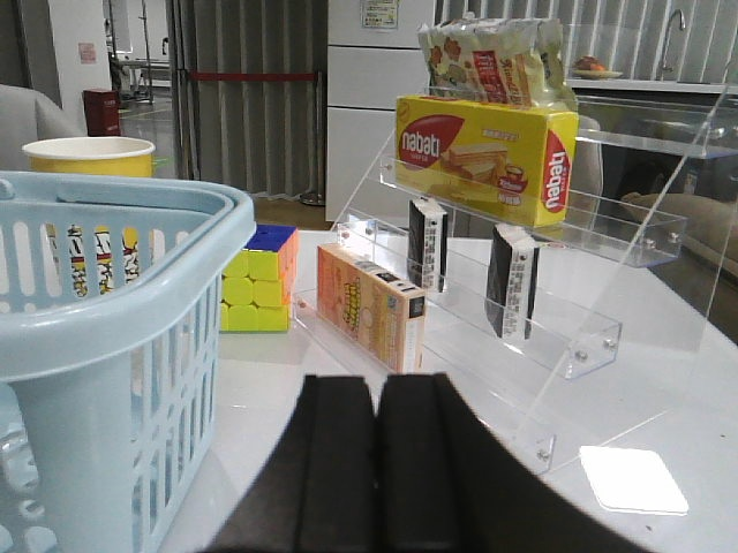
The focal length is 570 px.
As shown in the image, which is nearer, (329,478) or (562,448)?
(329,478)

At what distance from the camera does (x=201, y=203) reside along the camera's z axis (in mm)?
383

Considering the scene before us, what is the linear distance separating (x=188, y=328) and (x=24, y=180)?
0.187m

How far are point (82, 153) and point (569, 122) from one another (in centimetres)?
47.5

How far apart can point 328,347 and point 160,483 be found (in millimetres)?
269

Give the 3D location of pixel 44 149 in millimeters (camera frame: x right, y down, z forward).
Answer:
(-314, -111, 560)

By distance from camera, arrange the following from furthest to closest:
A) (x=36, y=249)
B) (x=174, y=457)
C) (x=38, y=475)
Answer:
(x=36, y=249), (x=174, y=457), (x=38, y=475)

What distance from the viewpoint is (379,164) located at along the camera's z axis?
62.1cm

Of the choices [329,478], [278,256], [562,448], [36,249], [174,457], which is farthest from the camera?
[278,256]

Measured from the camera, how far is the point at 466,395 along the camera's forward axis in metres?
0.493

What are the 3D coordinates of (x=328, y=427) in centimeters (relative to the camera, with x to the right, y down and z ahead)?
(-0.6, 2.7, 9.4)

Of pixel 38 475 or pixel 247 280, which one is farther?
pixel 247 280

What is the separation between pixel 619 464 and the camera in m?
0.417

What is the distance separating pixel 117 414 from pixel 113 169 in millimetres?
362

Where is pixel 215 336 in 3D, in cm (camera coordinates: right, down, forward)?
(-9.8, 4.8, 37.2)

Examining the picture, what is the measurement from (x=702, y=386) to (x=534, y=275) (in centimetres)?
24.1

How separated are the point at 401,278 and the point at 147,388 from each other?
286 mm

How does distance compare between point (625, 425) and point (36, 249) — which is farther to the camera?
point (625, 425)

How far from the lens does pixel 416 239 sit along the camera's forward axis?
501mm

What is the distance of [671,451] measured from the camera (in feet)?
1.424

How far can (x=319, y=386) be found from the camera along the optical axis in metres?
0.107

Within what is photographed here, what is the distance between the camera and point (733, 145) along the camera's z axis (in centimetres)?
39.3

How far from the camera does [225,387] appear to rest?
49.2cm
